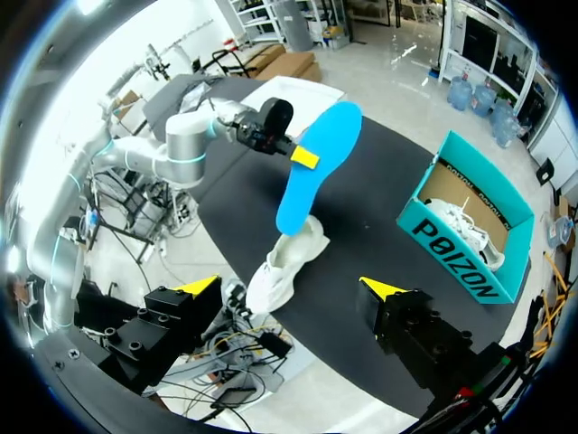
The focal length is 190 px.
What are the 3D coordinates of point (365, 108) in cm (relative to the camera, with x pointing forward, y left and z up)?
(163.4, -76.1, 107.0)

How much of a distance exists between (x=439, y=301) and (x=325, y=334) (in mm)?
322

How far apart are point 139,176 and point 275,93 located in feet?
6.834

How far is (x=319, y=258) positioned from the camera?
0.495 meters

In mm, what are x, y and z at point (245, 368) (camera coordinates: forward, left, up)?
(800, 258, -882)

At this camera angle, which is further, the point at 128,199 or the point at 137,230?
the point at 137,230

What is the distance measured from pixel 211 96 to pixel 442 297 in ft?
5.100

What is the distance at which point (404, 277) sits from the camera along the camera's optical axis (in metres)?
0.411

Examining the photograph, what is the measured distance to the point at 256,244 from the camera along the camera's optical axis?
1.833 ft

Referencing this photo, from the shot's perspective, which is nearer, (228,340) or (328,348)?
(328,348)

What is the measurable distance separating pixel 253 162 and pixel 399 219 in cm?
52.6

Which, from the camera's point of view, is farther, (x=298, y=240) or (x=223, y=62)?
(x=223, y=62)

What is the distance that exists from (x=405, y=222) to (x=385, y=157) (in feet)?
0.769

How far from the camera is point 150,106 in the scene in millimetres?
1610

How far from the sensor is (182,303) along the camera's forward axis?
2.43 inches

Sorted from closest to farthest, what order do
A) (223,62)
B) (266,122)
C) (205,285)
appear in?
1. (205,285)
2. (266,122)
3. (223,62)

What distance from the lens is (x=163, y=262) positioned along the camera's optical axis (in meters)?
1.605

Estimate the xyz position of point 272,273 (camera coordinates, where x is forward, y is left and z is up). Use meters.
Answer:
(0.372, 0.037, -0.121)

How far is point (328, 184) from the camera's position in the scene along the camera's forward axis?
0.565 meters

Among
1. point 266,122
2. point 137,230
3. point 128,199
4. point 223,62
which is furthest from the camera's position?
point 223,62

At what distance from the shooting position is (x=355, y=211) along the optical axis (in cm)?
51.3

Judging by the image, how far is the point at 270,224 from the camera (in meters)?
0.570

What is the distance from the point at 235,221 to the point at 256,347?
35.53 inches
